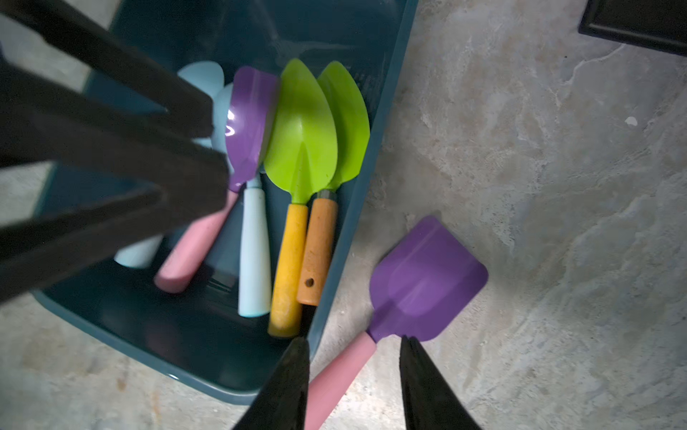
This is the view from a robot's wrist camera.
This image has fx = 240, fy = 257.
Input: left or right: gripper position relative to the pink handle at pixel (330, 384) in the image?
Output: right
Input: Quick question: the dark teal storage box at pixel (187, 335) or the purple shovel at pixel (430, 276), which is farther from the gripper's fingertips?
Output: the dark teal storage box
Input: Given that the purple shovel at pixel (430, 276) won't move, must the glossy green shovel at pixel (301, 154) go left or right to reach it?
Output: right
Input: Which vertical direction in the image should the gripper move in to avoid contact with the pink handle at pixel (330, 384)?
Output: up
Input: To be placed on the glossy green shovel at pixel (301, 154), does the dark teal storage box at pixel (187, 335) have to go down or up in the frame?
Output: up
